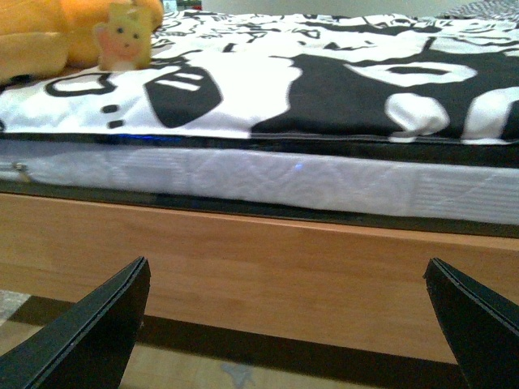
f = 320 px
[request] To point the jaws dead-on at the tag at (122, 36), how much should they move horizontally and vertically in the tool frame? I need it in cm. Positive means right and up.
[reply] [-14.6, 4.9]
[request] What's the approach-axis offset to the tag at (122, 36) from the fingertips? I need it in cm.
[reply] 28.2
